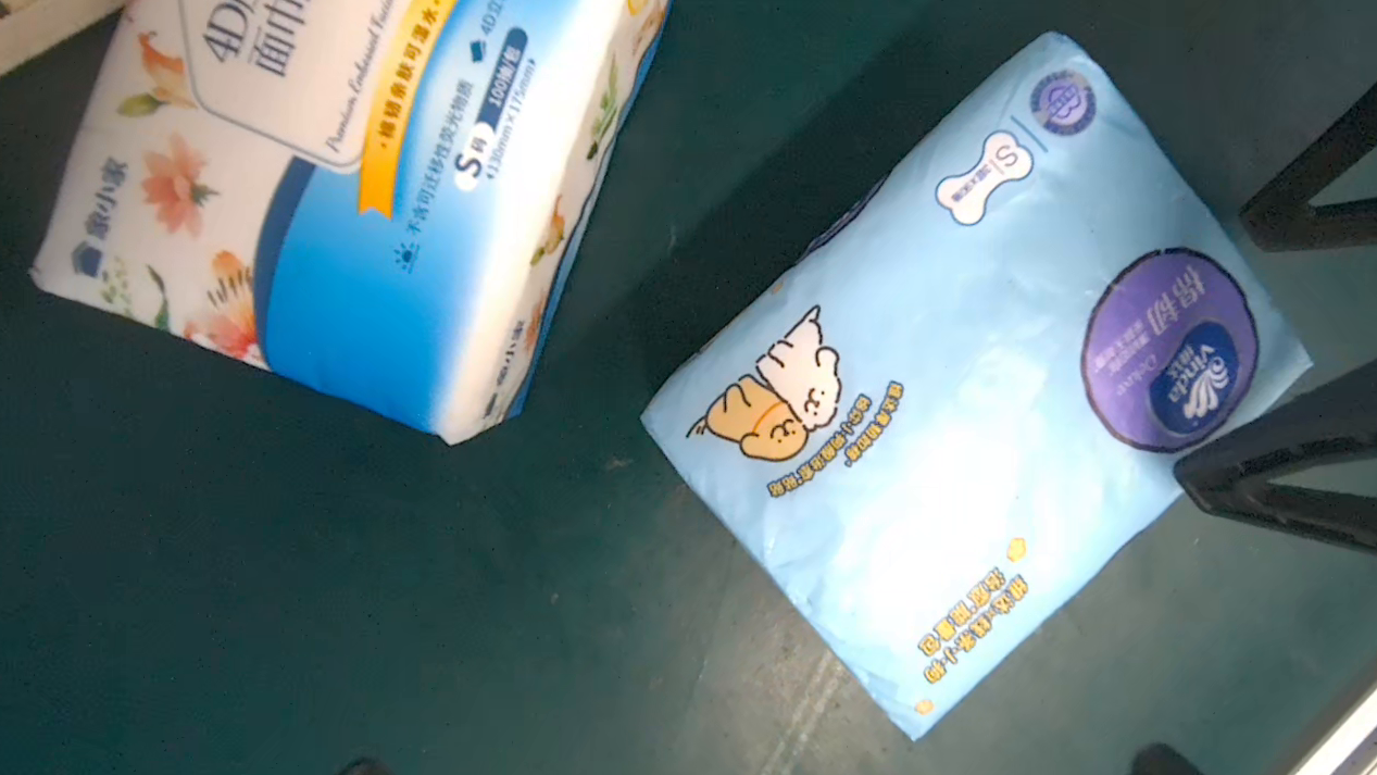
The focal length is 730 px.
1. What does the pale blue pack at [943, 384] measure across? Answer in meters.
0.130 m
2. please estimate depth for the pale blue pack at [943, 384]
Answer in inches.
6.6 in
